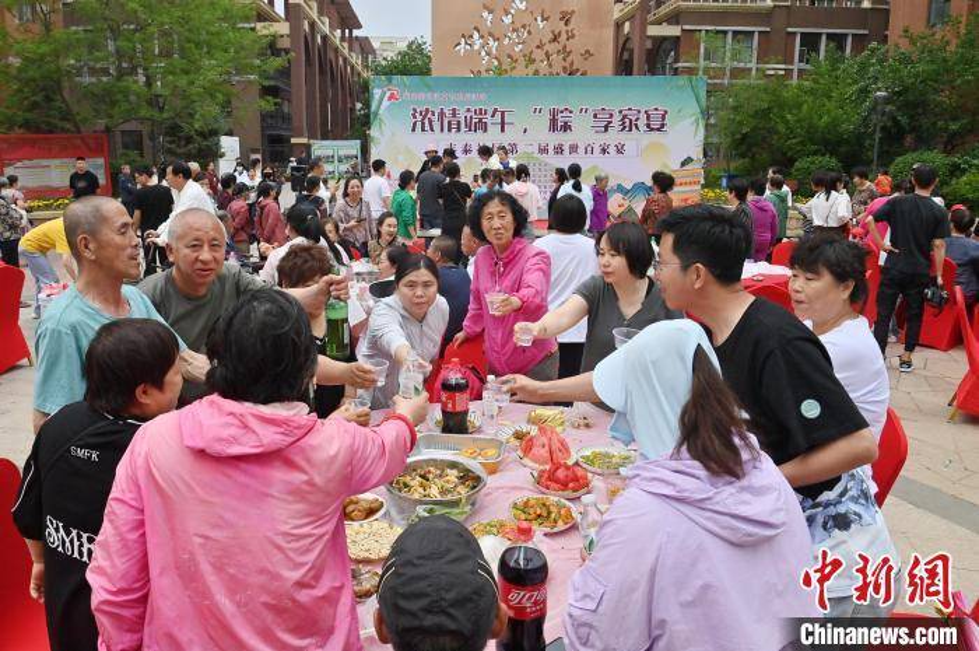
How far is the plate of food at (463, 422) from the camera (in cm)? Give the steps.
Endpoints: (428, 417), (482, 421)
Actual span ≈ 24.9 cm
Span in pixels = √((482 - 428)² + (421 - 417)²) = 54 px
Focal length ≈ 720 px
Distance from the camera = focal length × actual span / span in pixels = 720 × 24.9 / 54 = 332.0 cm
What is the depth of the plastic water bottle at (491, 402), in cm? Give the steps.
Endpoints: (489, 375), (491, 427)
Actual span ≈ 23.7 cm
Span in pixels = √((491 - 489)² + (427 - 375)²) = 52 px
Distance from the camera = focal length × actual span / span in pixels = 720 × 23.7 / 52 = 328.2 cm
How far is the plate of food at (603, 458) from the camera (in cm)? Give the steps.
Endpoints: (577, 461), (634, 458)
Actual span ≈ 22.8 cm
Span in pixels = √((634 - 577)² + (461 - 458)²) = 57 px
Distance from the camera = focal length × actual span / span in pixels = 720 × 22.8 / 57 = 288.0 cm
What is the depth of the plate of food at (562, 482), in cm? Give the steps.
Endpoints: (533, 479), (591, 479)
Actual span ≈ 21.6 cm
Span in pixels = 591 - 533 = 58 px
Distance from the camera = focal length × actual span / span in pixels = 720 × 21.6 / 58 = 268.1 cm
